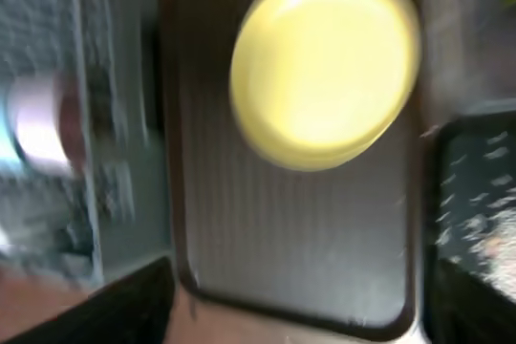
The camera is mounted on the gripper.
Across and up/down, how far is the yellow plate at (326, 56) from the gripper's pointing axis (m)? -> Right 0.025 m, up 0.047 m
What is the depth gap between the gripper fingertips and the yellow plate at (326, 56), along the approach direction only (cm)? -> 25.1 cm
